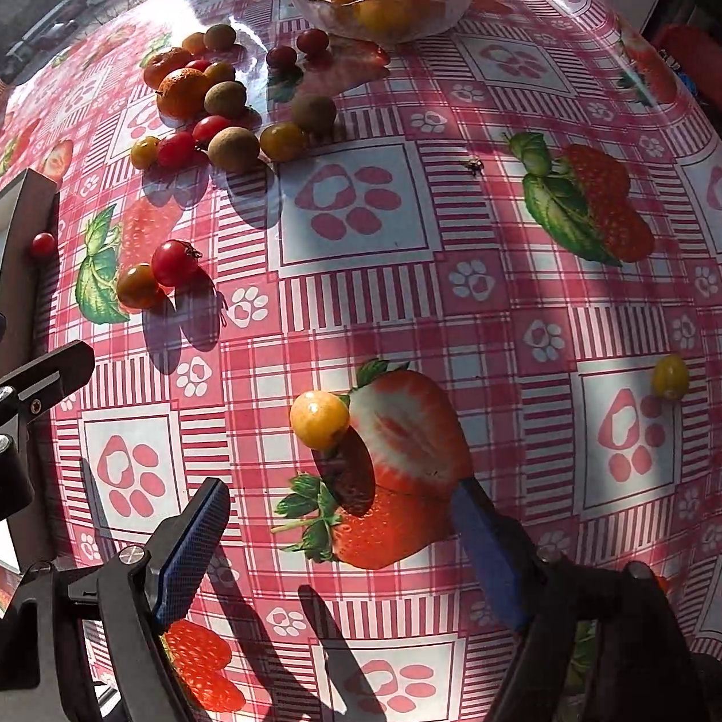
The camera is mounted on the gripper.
### Jaw opening for the yellow tomato at 319,417?
0.021 meters

### Please tell me the depth of the yellow tomato at 319,417 as seen from the camera.
(A) 0.056 meters (B) 0.026 meters (C) 0.122 meters
C

